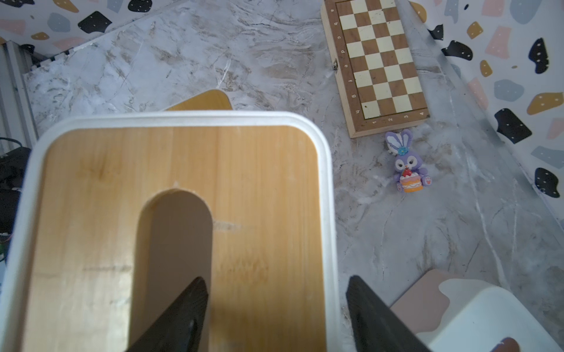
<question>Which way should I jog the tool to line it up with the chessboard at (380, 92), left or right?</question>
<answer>Right</answer>
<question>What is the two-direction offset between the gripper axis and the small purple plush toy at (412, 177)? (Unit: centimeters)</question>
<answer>19.2 centimeters right and 4.3 centimeters down</answer>
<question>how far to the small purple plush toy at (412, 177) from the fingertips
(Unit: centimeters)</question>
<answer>27.5 centimeters</answer>
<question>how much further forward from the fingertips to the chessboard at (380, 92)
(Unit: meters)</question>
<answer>0.276 meters</answer>
